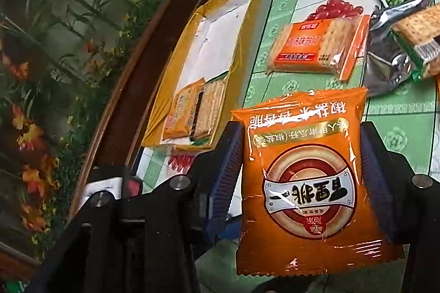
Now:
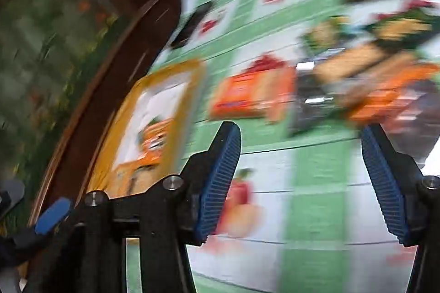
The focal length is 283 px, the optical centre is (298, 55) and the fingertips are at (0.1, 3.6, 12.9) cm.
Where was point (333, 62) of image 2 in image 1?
[414, 17]
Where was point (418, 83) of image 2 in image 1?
out of view
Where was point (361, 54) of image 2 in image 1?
out of view
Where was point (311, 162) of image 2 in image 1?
[389, 136]
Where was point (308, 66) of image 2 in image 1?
[383, 17]
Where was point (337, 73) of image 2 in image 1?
[420, 32]
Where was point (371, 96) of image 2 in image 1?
out of view
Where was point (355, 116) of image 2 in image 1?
out of view
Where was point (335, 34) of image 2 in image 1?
out of view
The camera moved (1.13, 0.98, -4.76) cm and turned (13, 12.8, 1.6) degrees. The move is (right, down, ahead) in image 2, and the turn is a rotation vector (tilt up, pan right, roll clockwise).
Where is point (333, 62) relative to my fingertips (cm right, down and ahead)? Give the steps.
Match in image 1: (414, 17)
Lens distortion: too large to triangulate
Estimated depth: about 25.8 cm
Right of the camera = (x - centre x) * depth / focal length = (333 - 298) * 25.8 / 283 = 3.2 cm
Down from the camera = (y - centre y) * depth / focal length = (62 - 55) * 25.8 / 283 = 0.6 cm
Offset = (right, down, depth) - fingertips = (3.2, 0.6, 25.8) - (0.1, 3.6, 12.9) = (3.1, -3.0, 12.9) cm
If I closed now, would that point be between the fingertips? no
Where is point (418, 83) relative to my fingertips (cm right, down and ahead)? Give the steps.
Match in image 1: out of view, so can't triangulate
Estimated depth: about 20.6 cm
Right of the camera: about 9.4 cm
Down from the camera: about 2.2 cm
Offset = (right, down, depth) - fingertips = (9.4, 2.2, 20.6) - (0.1, 3.6, 12.9) = (9.3, -1.4, 7.7) cm
If I closed now, would that point be between the fingertips? no
